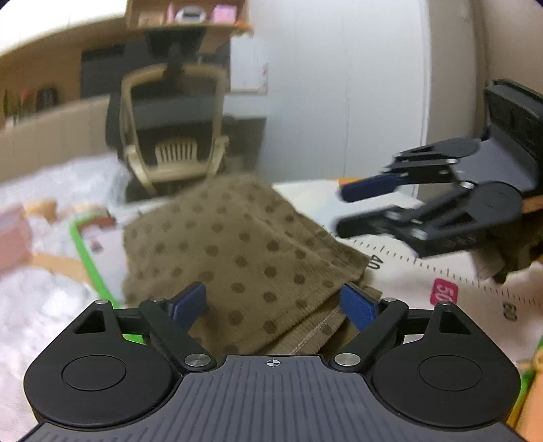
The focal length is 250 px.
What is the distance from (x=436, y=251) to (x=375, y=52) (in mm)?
986

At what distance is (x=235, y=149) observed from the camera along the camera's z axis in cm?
203.0

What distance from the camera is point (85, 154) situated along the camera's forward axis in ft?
3.52

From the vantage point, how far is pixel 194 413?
0.04 metres

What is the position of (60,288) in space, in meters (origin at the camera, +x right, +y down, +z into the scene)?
(-0.268, 0.080, 0.233)

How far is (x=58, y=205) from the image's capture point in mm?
492

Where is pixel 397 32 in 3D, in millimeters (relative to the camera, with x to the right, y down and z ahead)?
(457, -699, 639)

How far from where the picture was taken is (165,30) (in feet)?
2.36

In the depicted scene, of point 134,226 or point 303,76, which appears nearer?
point 134,226

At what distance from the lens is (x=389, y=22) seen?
643 millimetres

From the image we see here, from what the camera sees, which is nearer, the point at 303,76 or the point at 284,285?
the point at 284,285

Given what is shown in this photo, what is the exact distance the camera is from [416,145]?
75.7cm

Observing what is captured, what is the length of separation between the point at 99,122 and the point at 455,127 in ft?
5.65

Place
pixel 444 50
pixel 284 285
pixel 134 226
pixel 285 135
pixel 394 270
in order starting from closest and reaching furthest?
pixel 284 285
pixel 134 226
pixel 394 270
pixel 444 50
pixel 285 135

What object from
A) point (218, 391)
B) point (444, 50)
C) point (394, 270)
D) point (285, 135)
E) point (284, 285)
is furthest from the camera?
point (285, 135)

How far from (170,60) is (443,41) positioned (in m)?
1.05

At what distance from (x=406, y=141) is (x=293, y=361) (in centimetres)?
93.6

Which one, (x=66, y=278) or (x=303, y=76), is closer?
(x=66, y=278)

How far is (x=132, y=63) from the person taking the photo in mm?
1301

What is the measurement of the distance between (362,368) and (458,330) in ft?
0.15

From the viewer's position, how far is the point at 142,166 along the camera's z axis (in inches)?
39.66

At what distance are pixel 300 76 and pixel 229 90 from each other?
22.69 inches

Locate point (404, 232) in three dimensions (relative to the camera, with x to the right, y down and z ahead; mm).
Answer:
(82, 4, 142)
